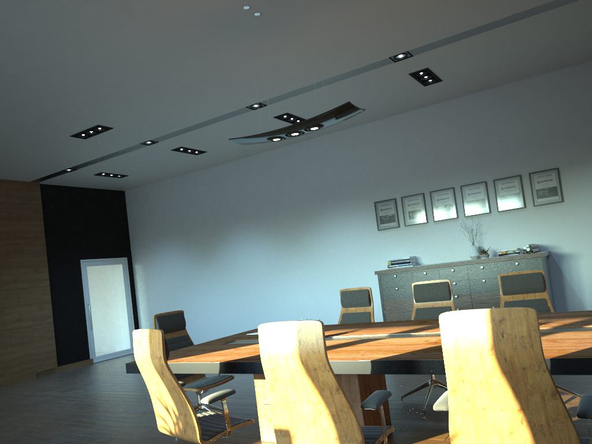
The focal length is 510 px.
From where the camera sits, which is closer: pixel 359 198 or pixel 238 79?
pixel 238 79

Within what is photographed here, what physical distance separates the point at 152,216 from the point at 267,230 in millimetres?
3169

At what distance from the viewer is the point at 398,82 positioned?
6864 mm

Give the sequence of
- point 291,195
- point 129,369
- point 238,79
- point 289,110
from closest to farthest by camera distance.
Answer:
1. point 129,369
2. point 238,79
3. point 289,110
4. point 291,195

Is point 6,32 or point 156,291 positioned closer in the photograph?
point 6,32

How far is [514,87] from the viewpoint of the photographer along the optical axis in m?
7.42

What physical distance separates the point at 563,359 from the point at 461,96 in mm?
6127

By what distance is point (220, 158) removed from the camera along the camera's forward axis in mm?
9894

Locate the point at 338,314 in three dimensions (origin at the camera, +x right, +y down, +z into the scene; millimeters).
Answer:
(748, 1216, 9013)

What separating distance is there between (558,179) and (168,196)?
24.9 feet

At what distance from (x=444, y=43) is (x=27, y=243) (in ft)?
26.6

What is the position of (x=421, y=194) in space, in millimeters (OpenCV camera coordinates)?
(1994, -815, 8158)

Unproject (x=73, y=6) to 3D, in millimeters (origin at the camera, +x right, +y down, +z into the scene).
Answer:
(-1798, -1933, 4131)

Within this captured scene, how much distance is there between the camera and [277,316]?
9.71 m

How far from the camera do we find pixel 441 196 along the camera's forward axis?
7982mm

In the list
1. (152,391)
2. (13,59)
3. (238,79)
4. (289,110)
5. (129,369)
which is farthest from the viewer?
(289,110)

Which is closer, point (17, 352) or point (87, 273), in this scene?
point (17, 352)

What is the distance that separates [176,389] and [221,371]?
52 centimetres

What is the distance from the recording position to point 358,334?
166 inches

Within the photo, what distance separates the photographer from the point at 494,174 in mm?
7585

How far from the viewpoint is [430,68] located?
6.48m

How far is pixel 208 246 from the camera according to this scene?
10.6 m

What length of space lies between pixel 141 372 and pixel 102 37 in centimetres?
313
